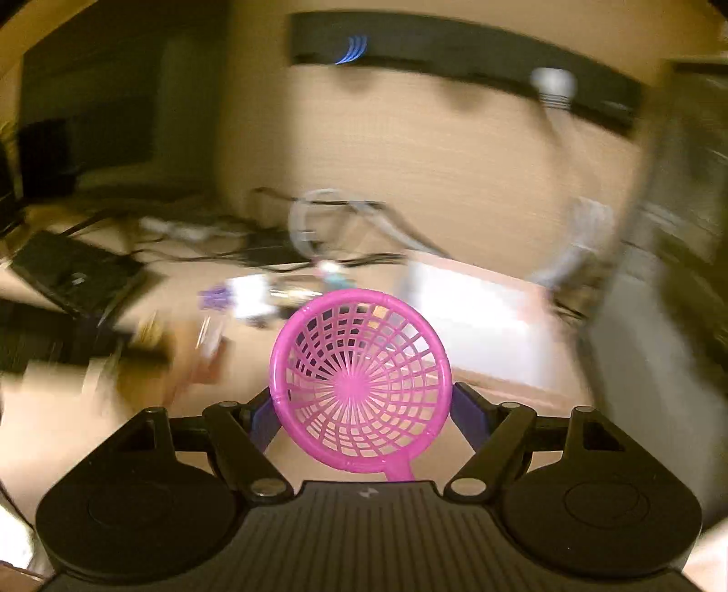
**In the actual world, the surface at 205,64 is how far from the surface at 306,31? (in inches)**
5.8 inches.

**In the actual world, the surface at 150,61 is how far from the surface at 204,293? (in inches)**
13.7 inches.

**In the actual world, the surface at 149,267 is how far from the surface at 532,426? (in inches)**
22.4 inches.

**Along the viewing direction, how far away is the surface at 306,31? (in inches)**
13.0 inches.

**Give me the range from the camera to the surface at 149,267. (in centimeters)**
46.5 centimeters.

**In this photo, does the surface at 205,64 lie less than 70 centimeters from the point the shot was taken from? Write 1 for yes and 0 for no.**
1

